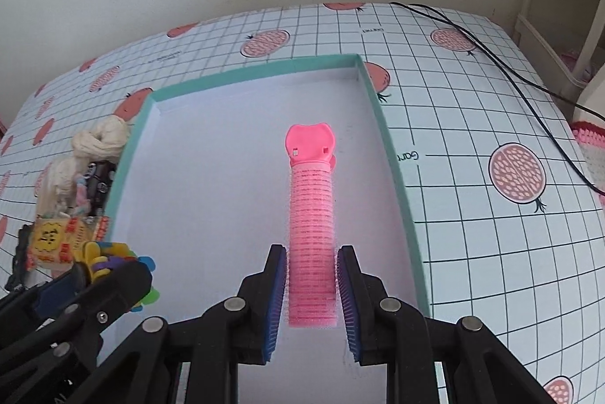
1. Depth relative to the camera, the box seen at (254, 70) vs the pink hair roller: closer or farther? Answer in JSON.
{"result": "farther"}
2. From what you can see, is the pink hair roller narrow enough to fit between fingers opened to 4cm? Answer in JSON.
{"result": true}
3. Looking at the picture, is the pink hair roller down or up from the box seen at (254, 70)? Just say which. Answer in JSON.
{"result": "down"}
